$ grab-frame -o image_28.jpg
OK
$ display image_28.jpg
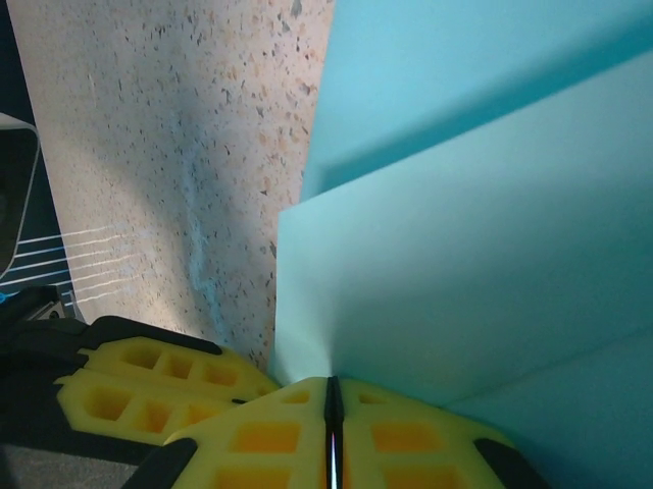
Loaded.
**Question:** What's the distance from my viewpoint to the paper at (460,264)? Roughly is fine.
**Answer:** approximately 6 cm

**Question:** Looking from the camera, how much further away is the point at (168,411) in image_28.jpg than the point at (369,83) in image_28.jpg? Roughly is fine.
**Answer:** approximately 3 cm

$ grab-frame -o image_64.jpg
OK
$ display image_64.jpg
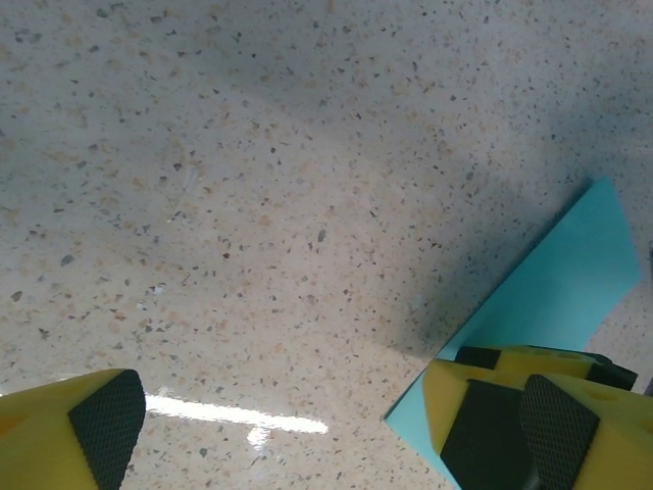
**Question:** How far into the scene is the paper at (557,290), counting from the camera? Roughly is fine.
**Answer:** approximately 25 cm

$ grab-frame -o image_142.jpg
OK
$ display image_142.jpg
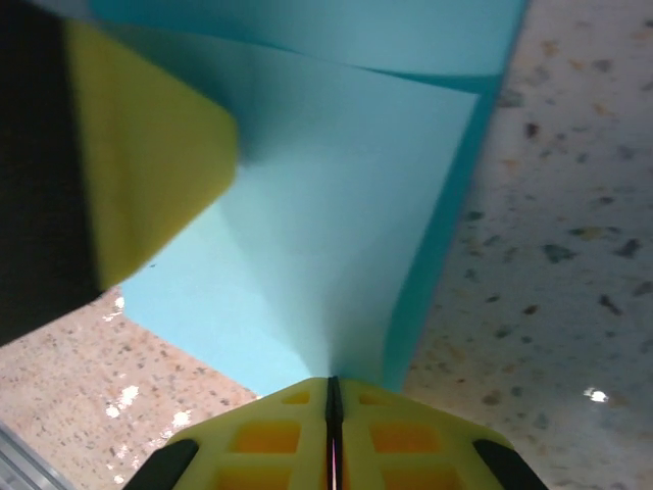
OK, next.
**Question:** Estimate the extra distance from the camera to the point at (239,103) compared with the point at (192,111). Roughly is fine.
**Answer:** approximately 2 cm

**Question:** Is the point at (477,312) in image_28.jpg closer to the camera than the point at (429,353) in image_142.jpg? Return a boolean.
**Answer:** true

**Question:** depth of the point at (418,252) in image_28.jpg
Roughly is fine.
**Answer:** approximately 7 cm

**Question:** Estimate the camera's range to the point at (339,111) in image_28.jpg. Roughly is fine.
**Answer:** approximately 8 cm

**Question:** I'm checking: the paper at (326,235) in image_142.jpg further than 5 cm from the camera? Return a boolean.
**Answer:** true

